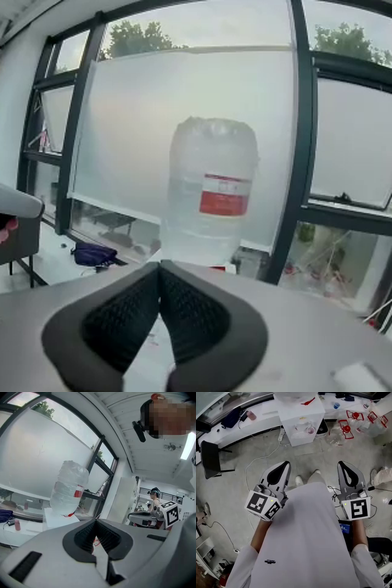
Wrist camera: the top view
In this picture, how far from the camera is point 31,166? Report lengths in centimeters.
~156.1 cm.
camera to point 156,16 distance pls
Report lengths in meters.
~1.057 m.
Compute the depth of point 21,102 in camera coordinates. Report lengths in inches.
~50.1 in.
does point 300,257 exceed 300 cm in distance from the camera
No.
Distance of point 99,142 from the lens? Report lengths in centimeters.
~126.1 cm.
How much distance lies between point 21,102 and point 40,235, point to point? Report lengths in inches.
~58.4 in.
